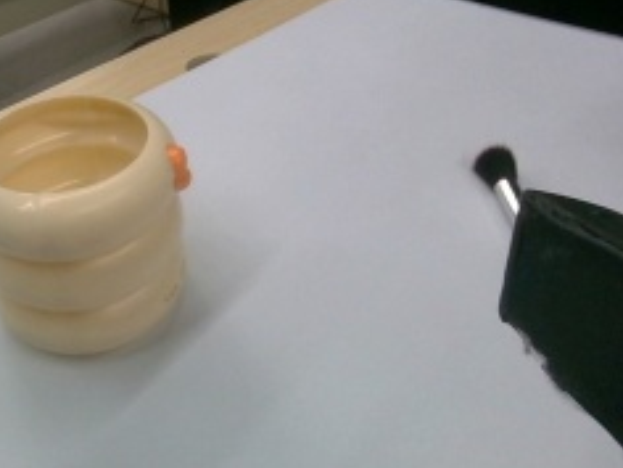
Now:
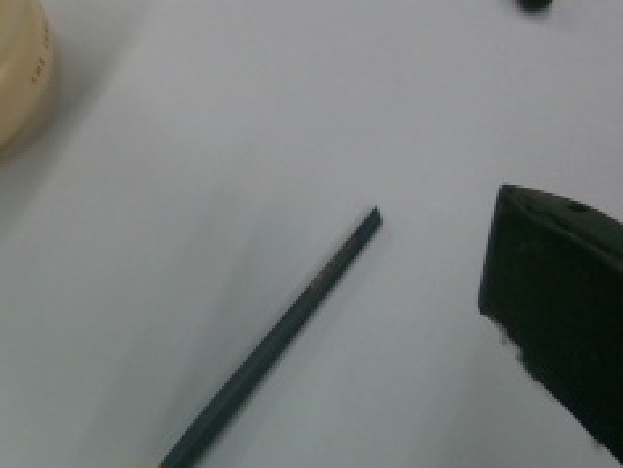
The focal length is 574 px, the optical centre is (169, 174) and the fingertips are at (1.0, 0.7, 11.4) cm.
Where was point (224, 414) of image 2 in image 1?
out of view
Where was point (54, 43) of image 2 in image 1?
[185, 278]
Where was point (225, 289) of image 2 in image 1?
out of view
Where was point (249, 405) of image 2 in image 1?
out of view
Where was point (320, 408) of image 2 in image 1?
out of view
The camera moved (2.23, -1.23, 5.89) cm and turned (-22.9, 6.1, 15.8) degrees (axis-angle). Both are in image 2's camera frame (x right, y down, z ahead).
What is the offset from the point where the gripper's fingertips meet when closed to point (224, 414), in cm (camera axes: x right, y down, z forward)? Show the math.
Match in image 1: out of view, so can't triangulate
Depth by eye ≈ 17.5 cm
Right of the camera = (x − centre x) × depth ÷ focal length = (224 − 169) × 17.5 ÷ 574 = 1.7 cm
Down from the camera = (y − centre y) × depth ÷ focal length = (414 − 174) × 17.5 ÷ 574 = 7.3 cm
Offset = (right, down, depth) − fingertips = (1.7, 7.3, 17.5) − (1.0, 0.7, 11.4) = (0.7, 6.6, 6.1) cm
Is that point where the fingertips would close? no
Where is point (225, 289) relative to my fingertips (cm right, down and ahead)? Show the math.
Match in image 1: out of view, so can't triangulate
Depth by eye ≈ 19.5 cm
Right of the camera = (x − centre x) × depth ÷ focal length = (225 − 169) × 19.5 ÷ 574 = 1.9 cm
Down from the camera = (y − centre y) × depth ÷ focal length = (289 − 174) × 19.5 ÷ 574 = 3.9 cm
Offset = (right, down, depth) − fingertips = (1.9, 3.9, 19.5) − (1.0, 0.7, 11.4) = (0.9, 3.2, 8.1) cm
Is that point where the fingertips would close? no
